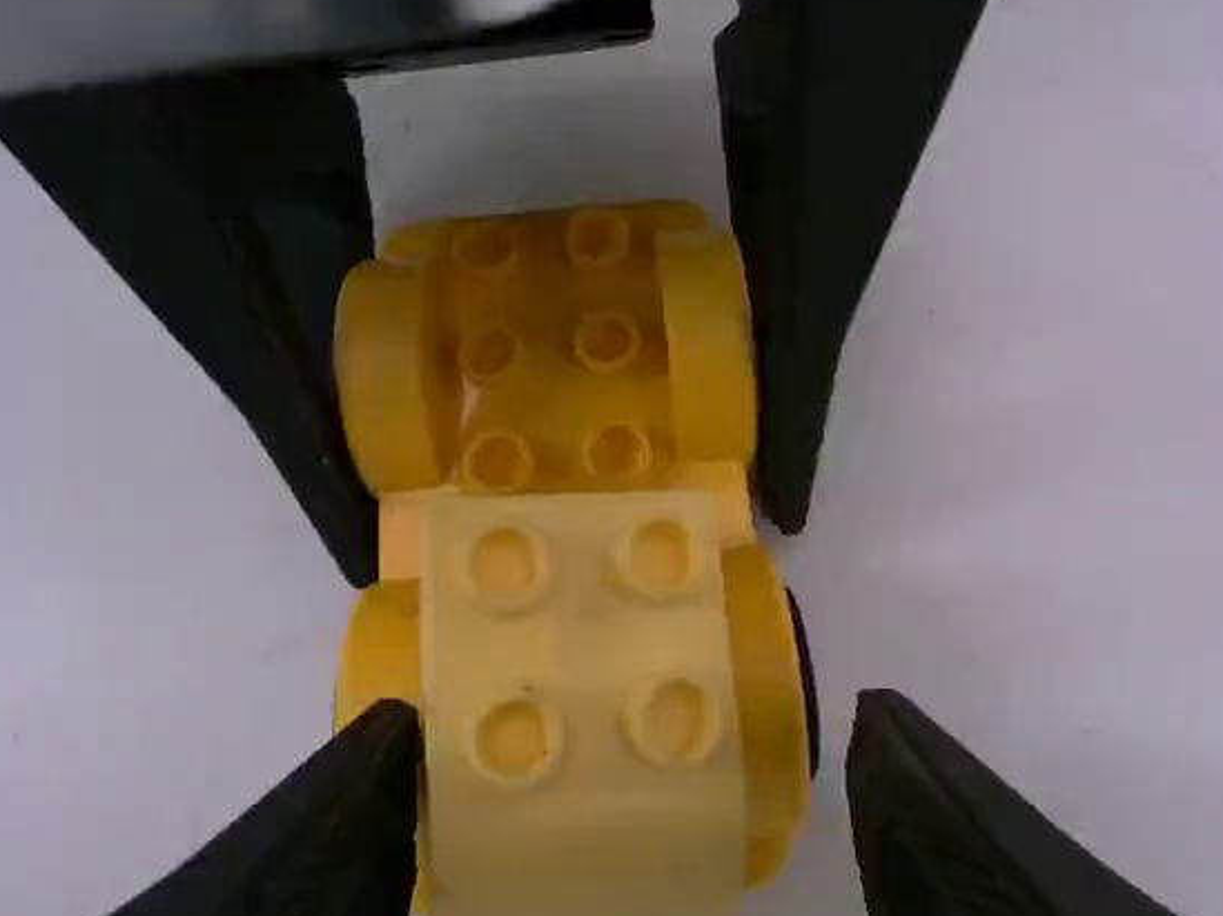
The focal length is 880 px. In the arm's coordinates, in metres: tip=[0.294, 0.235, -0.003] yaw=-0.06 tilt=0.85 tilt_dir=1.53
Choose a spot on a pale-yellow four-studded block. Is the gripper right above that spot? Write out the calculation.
Pale-yellow four-studded block: at (578, 839)
Where the gripper would land: (641, 743)
Offset right in the picture ≈ -0.006 m
Offset up in the picture ≈ -0.009 m
Picture right, in the arm's axes = (cos(yaw), sin(yaw)) = (cos(-0.06), sin(-0.06)) = (0.998, -0.060)
Picture up, in the arm's axes = (-sin(yaw), cos(yaw)) = (0.060, 0.998)
Move = offset right · picture right + offset up · picture up = -0.006 · (0.998, -0.060) + (-0.009) · (0.060, 0.998) = (-0.007, -0.009) m
Target = tip + move = (0.294, 0.235) + (-0.007, -0.009) = (0.287, 0.226) m
Length of the move = √((-0.007)² + (-0.009)²) = 0.011 m
Lined up (within 0.02 m)? 0.011 < 0.02, so yes
